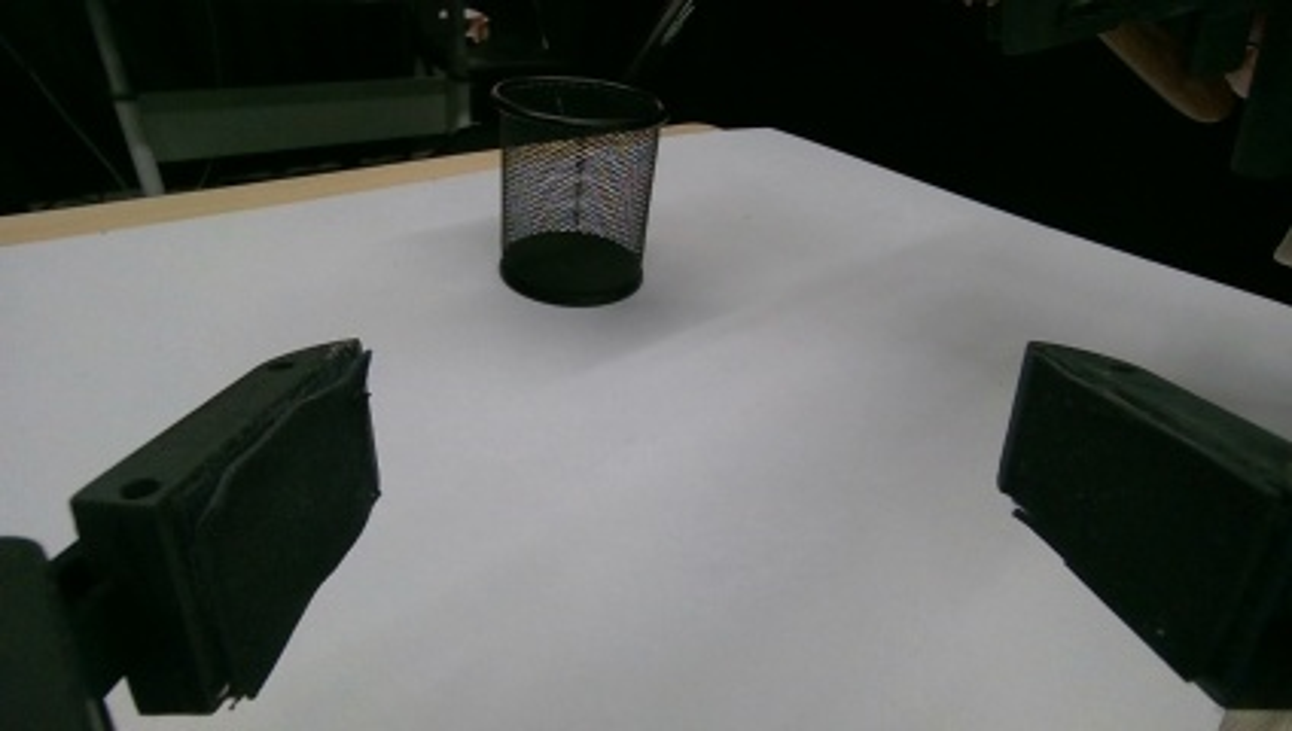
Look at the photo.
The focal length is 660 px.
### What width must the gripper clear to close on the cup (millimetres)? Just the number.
75

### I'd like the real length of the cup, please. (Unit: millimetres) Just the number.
128

